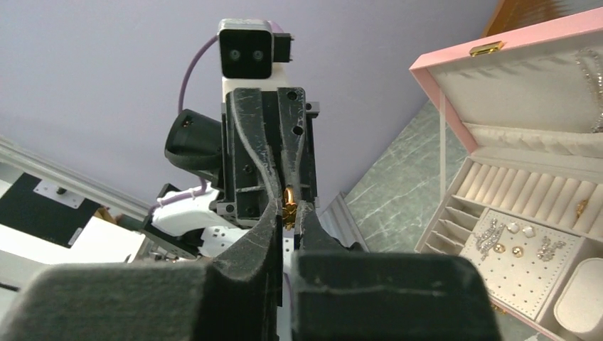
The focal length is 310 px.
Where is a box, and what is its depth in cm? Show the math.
Location: (509, 84)
Endpoints: (506, 32), (506, 310)
Size in the image = 310 - 32 = 278 px
Actual size ≈ 28.1 cm
Distance = focal length × actual size / size in the image = 310 × 28.1 / 278 = 31.3 cm
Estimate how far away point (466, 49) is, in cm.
32.5
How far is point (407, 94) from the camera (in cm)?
76.0
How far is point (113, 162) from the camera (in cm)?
71.4
